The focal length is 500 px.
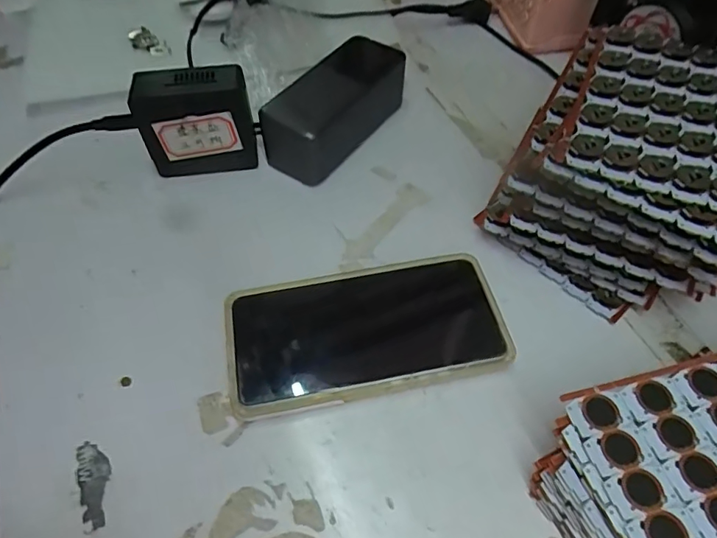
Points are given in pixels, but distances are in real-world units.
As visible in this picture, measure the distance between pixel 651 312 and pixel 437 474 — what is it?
180 millimetres

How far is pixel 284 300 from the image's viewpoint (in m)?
0.323

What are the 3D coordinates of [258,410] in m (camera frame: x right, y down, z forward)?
(-0.056, 0.078, 0.277)

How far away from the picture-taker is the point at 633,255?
30.4cm

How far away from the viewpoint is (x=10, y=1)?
0.600m

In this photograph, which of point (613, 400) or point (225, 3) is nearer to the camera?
point (613, 400)

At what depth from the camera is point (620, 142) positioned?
28.0 centimetres

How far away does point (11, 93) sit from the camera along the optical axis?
50.4cm

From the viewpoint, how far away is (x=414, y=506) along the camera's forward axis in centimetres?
25.8

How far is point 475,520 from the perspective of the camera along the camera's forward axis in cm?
25.6

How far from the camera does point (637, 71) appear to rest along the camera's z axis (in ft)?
1.041

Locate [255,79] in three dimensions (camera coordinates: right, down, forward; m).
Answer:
(-0.092, -0.169, 0.446)

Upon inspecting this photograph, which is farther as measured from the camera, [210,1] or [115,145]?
[210,1]

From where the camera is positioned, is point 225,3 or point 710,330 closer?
point 710,330

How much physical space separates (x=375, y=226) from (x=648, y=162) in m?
0.176

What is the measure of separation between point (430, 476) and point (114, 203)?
29.6cm

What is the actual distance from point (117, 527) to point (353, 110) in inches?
12.16

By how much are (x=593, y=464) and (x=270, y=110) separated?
303 mm

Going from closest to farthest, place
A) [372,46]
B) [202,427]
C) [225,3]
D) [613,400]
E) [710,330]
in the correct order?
[613,400]
[202,427]
[710,330]
[372,46]
[225,3]

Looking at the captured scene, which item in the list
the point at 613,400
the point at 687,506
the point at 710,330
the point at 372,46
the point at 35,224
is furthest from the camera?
the point at 372,46

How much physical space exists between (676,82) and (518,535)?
0.285 meters

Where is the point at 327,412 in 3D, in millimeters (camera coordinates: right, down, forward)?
(-17, 81, 280)

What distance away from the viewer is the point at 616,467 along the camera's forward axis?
9.03 inches
